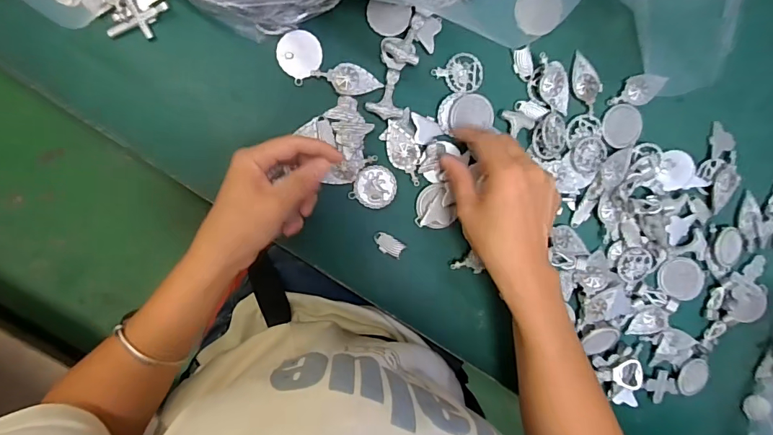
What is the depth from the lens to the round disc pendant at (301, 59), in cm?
36.4
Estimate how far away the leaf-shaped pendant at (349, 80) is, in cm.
36.9
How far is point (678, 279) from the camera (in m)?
0.424
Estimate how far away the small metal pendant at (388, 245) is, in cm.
39.6
